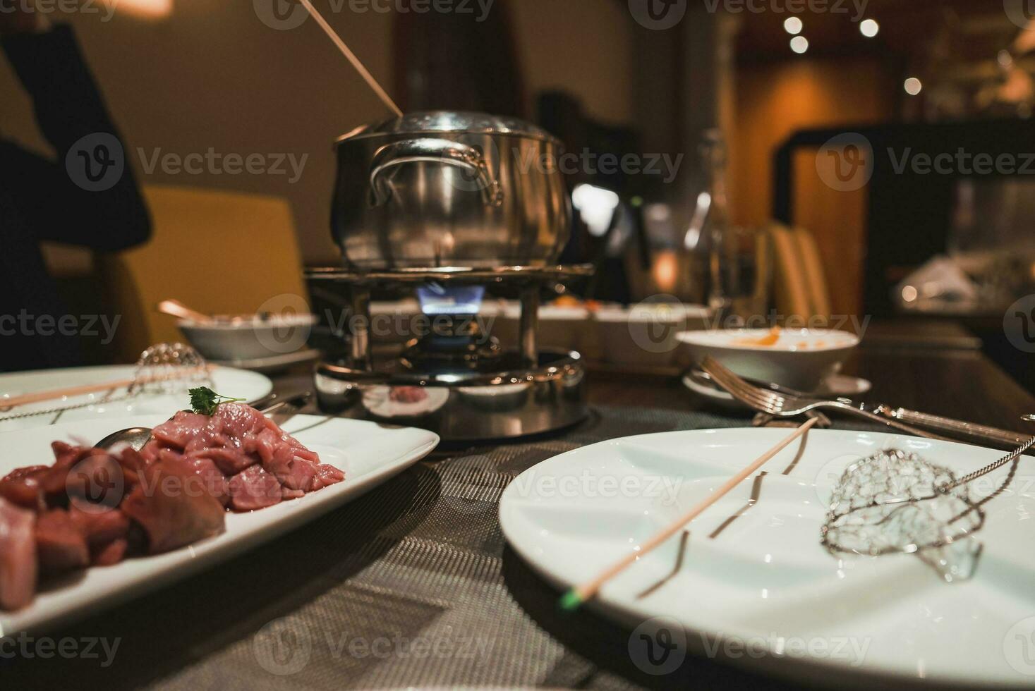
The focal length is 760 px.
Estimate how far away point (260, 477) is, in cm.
38.6
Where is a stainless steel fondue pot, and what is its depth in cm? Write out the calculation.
Position in the image: (449, 194)
Edge pixels: (336, 194), (567, 194)
Size in pixels = 567 − 336 = 231 px
Real size ≈ 17.3 cm
Distance from the camera = focal length × real size / size in pixels = 760 × 17.3 / 231 = 56.9 cm
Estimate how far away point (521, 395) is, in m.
0.552
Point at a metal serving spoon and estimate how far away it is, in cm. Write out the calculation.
Position in the image: (144, 432)
Edge pixels: (94, 445), (312, 395)
Size in pixels = √((312 − 94)² + (445 − 395)²) = 224 px
Real size ≈ 12.7 cm
Distance from the camera = focal length × real size / size in pixels = 760 × 12.7 / 224 = 43.1 cm
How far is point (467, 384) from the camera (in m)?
0.538
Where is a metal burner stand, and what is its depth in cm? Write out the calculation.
Position in the image: (458, 393)
Edge pixels: (319, 364), (584, 376)
Size in pixels = √((584 − 319)² + (376 − 364)²) = 265 px
Real size ≈ 19.3 cm
Distance from the camera = focal length × real size / size in pixels = 760 × 19.3 / 265 = 55.4 cm
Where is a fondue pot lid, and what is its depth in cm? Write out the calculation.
Position in the image: (450, 125)
Edge pixels: (336, 139), (556, 137)
Size in pixels = √((556 − 336)² + (139 − 137)²) = 220 px
Real size ≈ 16.2 cm
Distance from the camera = focal length × real size / size in pixels = 760 × 16.2 / 220 = 56.0 cm
